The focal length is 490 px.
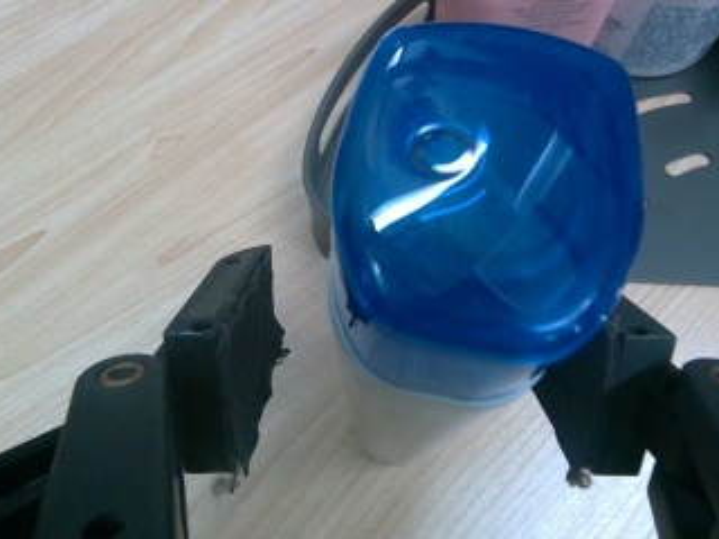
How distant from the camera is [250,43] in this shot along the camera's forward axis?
288 millimetres

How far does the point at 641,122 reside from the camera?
0.848ft

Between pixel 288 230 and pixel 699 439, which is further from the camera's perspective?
pixel 288 230

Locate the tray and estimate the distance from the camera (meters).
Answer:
(708, 214), 0.235 meters

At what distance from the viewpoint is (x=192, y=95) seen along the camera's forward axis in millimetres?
272

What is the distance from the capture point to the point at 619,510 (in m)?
0.185

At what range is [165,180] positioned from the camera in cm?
24.8

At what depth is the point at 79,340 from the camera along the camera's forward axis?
0.702 feet

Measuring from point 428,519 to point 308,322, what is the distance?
9.2 centimetres

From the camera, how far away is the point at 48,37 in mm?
293

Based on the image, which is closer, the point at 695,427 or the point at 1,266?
the point at 695,427

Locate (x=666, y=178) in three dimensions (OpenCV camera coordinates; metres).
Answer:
(0.153, -0.045, 0.244)

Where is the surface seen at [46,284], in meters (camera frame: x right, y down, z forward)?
(-0.147, 0.007, 0.225)

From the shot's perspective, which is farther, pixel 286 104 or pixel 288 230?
pixel 286 104

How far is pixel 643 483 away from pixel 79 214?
27.8 centimetres

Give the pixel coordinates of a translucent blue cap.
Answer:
(481, 189)

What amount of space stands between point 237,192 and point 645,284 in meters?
0.198

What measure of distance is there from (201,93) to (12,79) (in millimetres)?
114

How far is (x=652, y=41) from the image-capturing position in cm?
24.7
